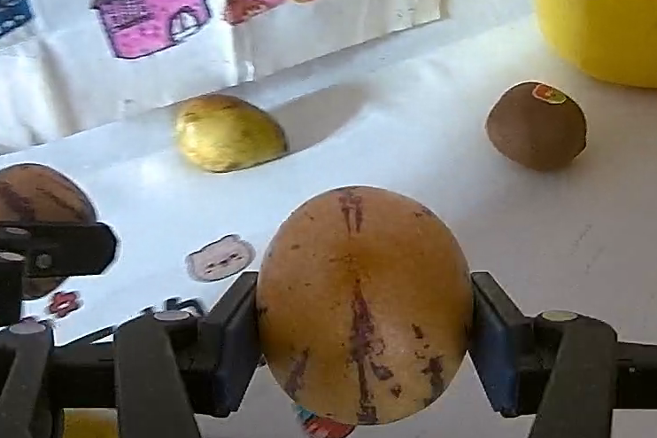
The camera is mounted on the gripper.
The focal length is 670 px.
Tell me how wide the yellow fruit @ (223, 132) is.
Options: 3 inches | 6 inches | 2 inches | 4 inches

3 inches

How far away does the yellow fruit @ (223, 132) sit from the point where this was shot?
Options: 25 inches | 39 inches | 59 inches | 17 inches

17 inches

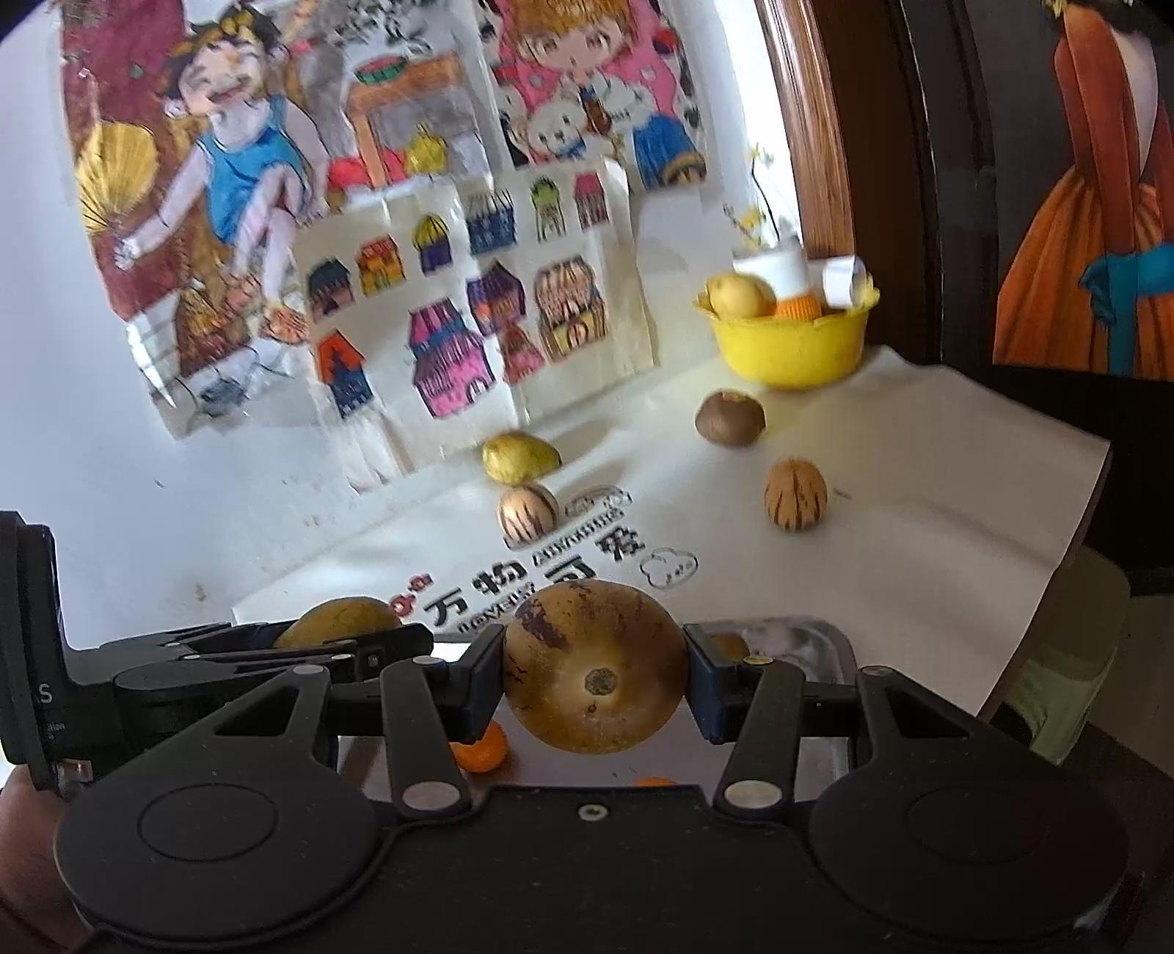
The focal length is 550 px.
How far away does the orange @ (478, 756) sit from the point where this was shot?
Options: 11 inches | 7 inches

11 inches

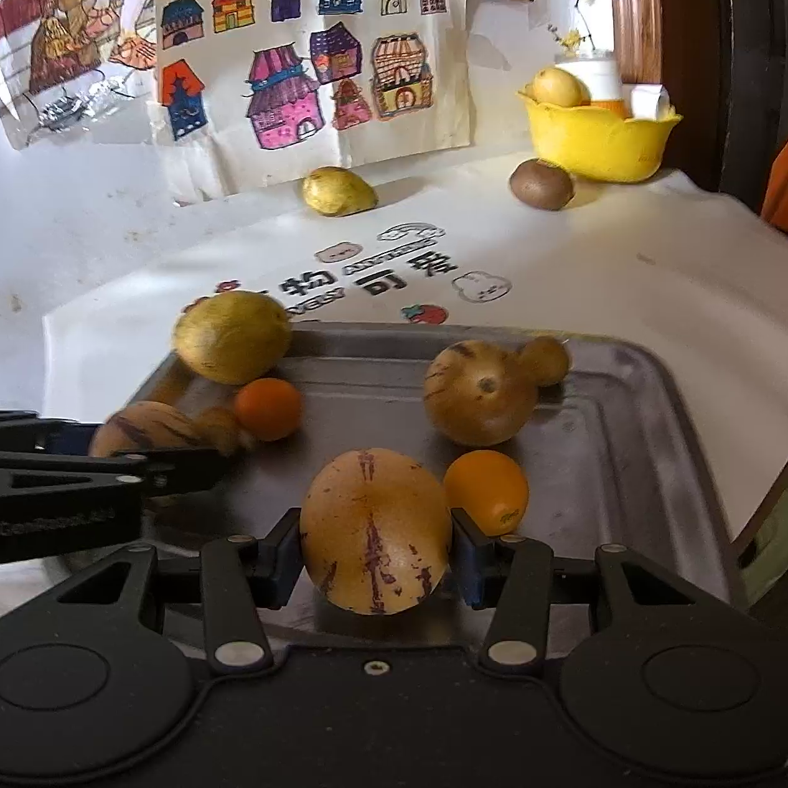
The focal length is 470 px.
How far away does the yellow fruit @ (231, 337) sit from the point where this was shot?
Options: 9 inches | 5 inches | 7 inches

9 inches

